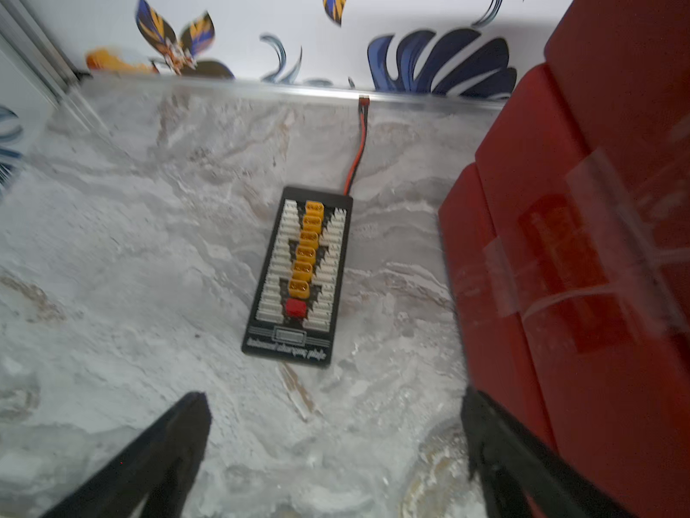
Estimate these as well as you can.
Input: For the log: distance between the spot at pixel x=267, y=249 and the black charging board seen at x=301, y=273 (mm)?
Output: about 50 millimetres
